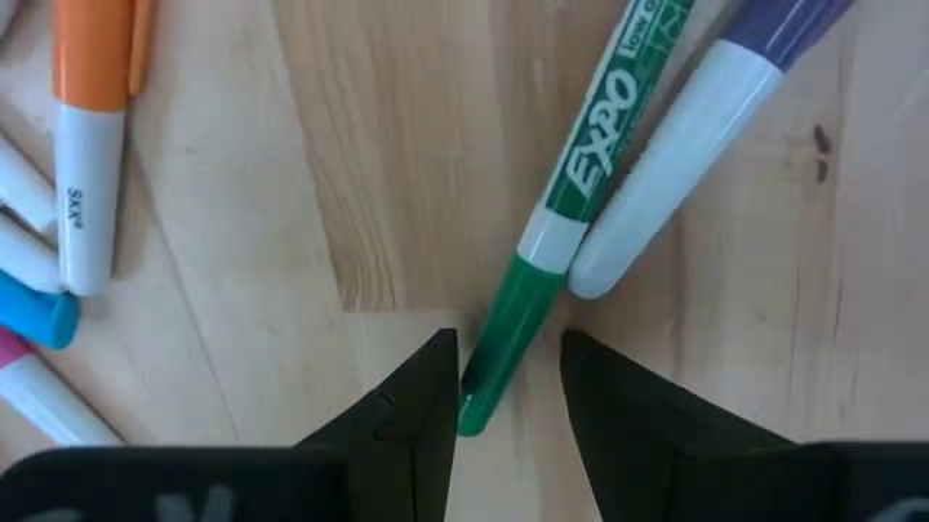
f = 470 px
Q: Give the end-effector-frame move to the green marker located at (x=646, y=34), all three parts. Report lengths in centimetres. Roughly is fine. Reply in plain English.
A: The arm brings its fingertips to the green marker located at (x=646, y=34) by translating the gripper 2 centimetres right, 6 centimetres up and 2 centimetres back.
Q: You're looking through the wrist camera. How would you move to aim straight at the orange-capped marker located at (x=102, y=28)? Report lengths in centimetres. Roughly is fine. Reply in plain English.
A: Centering the claw on the orange-capped marker located at (x=102, y=28) means moving it 8 centimetres left and 7 centimetres up.
